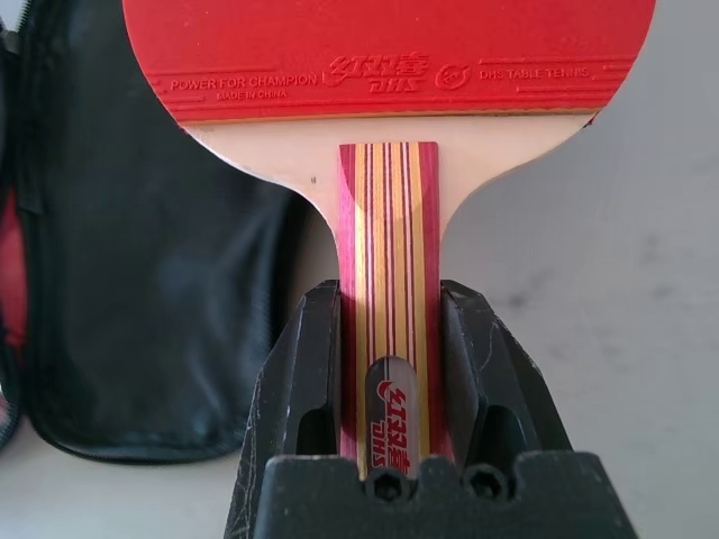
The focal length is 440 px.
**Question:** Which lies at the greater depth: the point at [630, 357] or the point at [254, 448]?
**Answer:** the point at [630, 357]

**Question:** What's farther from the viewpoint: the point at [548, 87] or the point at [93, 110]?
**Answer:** the point at [93, 110]

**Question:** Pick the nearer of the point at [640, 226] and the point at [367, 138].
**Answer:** the point at [367, 138]

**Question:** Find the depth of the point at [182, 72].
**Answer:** 105 millimetres

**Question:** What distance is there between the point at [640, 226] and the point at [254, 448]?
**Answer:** 155 millimetres

